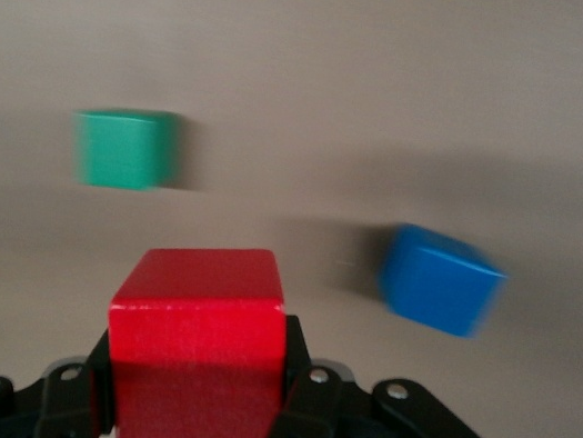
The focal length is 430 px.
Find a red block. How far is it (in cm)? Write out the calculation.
Position in the image: (197, 314)
Endpoints: (110, 347), (284, 347)
Size in the image = 284 - 110 = 174 px
True size ≈ 5.1 cm
Distance from the camera = focal length × true size / size in the image = 430 × 5.1 / 174 = 12.6 cm
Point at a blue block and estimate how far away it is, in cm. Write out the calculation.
Position in the image: (439, 282)
Endpoints: (424, 323), (457, 240)
Size in the image = √((457 - 424)² + (323 - 240)²) = 89 px
True size ≈ 5.9 cm
Distance from the camera = focal length × true size / size in the image = 430 × 5.9 / 89 = 28.5 cm
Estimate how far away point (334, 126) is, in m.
0.30
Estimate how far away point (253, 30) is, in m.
0.30
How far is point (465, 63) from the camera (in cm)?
27.8
